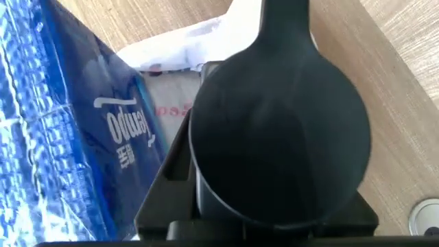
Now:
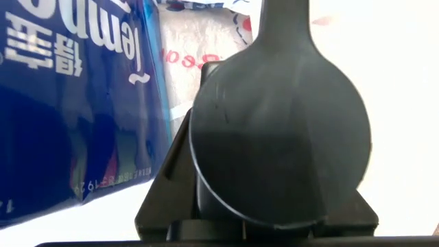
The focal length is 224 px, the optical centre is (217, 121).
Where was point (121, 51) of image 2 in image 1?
[141, 132]
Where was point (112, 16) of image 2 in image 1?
[132, 113]
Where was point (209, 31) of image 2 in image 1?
[184, 87]
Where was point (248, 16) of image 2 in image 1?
hidden
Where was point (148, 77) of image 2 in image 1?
[154, 136]
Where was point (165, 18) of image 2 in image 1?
[150, 83]
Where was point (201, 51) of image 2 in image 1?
[181, 102]
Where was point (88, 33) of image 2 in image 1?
[130, 134]
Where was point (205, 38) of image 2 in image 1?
[182, 92]
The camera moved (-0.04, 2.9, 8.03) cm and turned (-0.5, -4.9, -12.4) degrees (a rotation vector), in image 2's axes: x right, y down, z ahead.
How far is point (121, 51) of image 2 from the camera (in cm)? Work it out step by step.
Same point in image 1: (141, 132)
Lens distortion: small
Without the rotation = (141, 132) rotated by (0.5, 4.9, 12.4) degrees = (161, 116)
Disparity in y = 116 - 51 = 65 px
Pixels from centre = 116 - 121 = -5 px
Depth = (focal length * move down - pixels from centre * move ahead) / disparity = (224 * 2.9 - (-5) * 8.03) / 65 = (649.6 - (-40.15)) / 65 = 689.75 / 65 = 10.6 cm
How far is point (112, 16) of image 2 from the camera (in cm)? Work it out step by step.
Same point in image 1: (132, 113)
Lens distortion: small
Without the rotation = (132, 113) rotated by (0.5, 4.9, 12.4) degrees = (157, 96)
Disparity in y = 96 - 16 = 80 px
Pixels from centre = 96 - 121 = -25 px
Depth = (focal length * move down - pixels from centre * move ahead) / disparity = (224 * 2.9 - (-25) * 8.03) / 80 = (649.6 - (-200.75)) / 80 = 850.35 / 80 = 10.6 cm
